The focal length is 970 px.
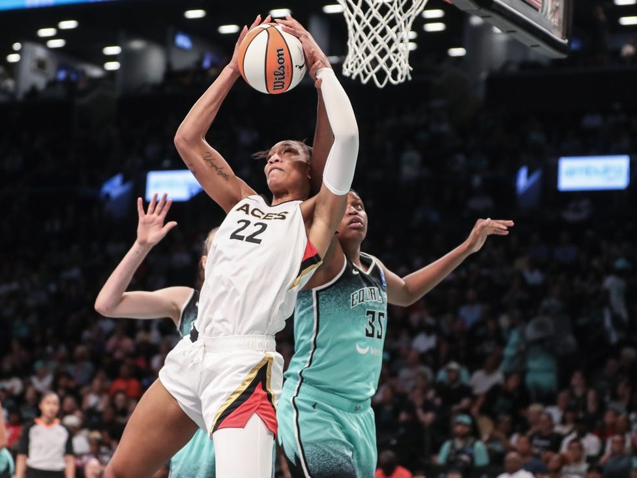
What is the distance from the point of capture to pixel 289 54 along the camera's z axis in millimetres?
4890

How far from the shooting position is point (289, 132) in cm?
2303

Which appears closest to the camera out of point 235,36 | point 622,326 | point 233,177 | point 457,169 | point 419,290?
point 233,177

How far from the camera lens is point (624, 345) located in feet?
45.5

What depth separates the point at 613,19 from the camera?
87.1ft

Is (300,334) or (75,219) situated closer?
(300,334)

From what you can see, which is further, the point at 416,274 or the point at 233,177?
the point at 416,274

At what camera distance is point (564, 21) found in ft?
23.3

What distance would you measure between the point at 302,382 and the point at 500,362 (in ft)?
28.5

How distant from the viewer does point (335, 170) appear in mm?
4493

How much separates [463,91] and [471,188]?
16.9 feet

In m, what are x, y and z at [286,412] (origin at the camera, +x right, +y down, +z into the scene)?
(-0.17, 0.93, 5.20)

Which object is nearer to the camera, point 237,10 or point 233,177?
point 233,177

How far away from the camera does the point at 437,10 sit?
24790 millimetres

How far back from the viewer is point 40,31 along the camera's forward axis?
28438 millimetres

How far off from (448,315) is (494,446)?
3.75 m

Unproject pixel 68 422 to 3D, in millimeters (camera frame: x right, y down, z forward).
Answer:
(-3214, 2358, 12523)

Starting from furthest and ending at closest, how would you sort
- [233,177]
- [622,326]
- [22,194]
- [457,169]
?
1. [22,194]
2. [457,169]
3. [622,326]
4. [233,177]

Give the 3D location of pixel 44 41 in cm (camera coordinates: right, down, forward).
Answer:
(-839, -604, 2972)

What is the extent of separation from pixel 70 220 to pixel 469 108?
30.9 ft

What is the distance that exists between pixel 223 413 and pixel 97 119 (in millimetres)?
23348

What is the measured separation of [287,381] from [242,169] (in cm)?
1569

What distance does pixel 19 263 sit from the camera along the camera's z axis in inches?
807
